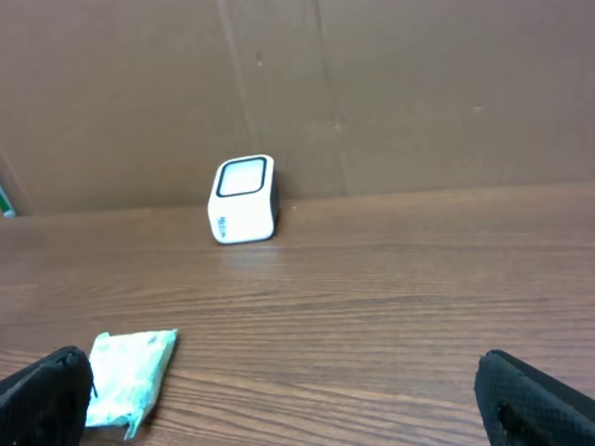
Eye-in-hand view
> Point x=550, y=55 and point x=146, y=405: which one is nearer to the camera?
point x=146, y=405
> I want to know how far point x=520, y=172 is from the camera. Roughly is fine.
55 cm
> Depth-wise, which is further back, point x=231, y=332 or point x=210, y=258?
point x=210, y=258
> Give the depth of point x=309, y=321 relative to the camera. Roughly is fine.
39 cm
